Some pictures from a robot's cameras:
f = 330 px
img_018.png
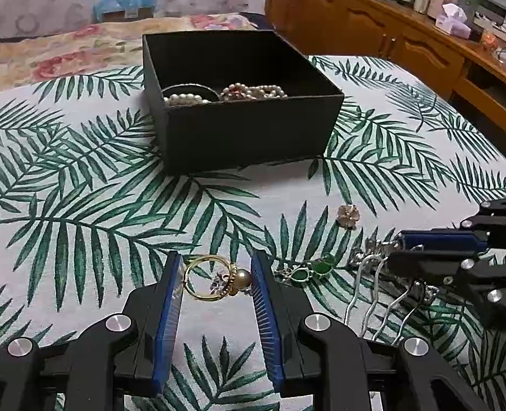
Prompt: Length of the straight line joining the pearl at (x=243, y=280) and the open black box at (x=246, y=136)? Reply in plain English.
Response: I get 11.2 cm.

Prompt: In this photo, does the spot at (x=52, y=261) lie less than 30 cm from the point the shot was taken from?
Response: yes

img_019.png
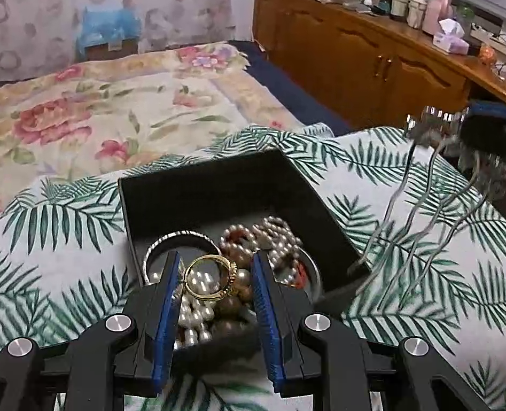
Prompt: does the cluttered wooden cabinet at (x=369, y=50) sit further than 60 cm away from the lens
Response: yes

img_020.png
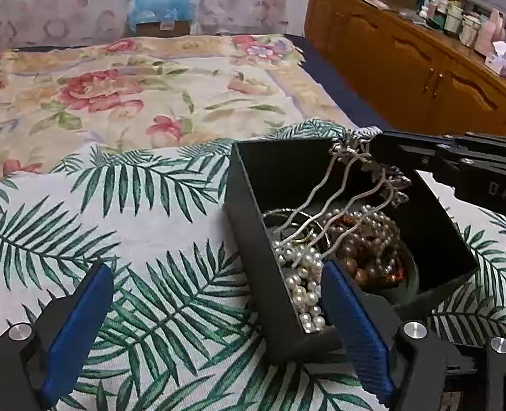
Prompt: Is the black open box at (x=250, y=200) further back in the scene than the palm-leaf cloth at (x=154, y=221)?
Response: no

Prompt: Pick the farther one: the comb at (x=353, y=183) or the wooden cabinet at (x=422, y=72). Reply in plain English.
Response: That's the wooden cabinet.

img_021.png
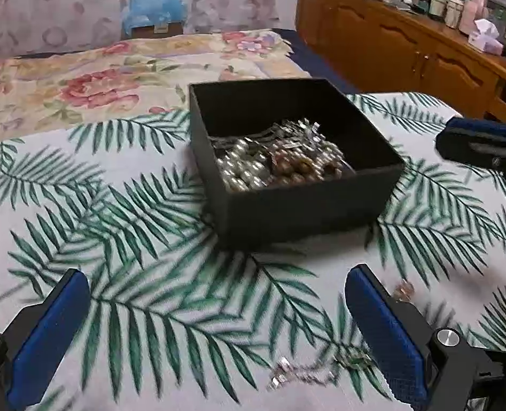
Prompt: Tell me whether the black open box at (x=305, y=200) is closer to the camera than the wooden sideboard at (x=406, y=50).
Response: yes

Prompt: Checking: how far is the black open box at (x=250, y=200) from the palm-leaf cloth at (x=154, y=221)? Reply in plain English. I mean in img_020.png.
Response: Around 8.3 cm.

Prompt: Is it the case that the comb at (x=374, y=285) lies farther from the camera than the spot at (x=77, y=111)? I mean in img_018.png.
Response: no

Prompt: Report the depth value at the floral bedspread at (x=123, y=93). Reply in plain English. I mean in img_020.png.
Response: Roughly 87.0 cm.

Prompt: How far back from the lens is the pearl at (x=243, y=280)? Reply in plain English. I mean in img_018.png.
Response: The pearl at (x=243, y=280) sits about 13.3 cm away.

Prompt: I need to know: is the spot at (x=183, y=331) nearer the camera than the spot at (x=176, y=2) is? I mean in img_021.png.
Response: yes

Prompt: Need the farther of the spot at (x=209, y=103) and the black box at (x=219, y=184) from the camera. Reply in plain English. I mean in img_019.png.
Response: the spot at (x=209, y=103)

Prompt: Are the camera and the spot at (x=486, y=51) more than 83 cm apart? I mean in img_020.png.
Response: yes

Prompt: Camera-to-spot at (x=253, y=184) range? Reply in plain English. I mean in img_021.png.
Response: 22.8 cm or so.

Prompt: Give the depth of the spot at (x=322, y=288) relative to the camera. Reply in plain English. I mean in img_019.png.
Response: Maybe 23.5 cm.

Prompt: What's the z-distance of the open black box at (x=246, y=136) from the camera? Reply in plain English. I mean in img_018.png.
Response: About 21.5 cm.

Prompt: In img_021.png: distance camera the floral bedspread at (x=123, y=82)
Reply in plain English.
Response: About 95.9 cm.

